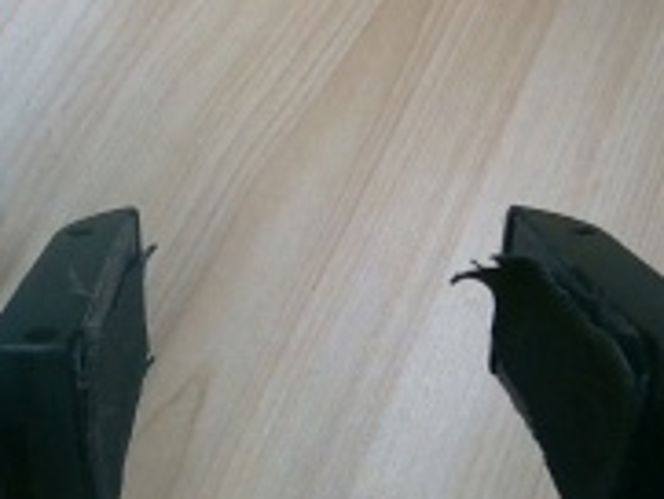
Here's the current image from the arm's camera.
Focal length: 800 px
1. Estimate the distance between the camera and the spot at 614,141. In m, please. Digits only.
0.234
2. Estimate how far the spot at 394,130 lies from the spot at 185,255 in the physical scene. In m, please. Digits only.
0.067
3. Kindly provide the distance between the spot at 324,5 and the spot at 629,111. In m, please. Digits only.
0.093
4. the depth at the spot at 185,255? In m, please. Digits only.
0.189
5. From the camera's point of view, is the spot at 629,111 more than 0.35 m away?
no
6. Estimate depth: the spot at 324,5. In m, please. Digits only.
0.222
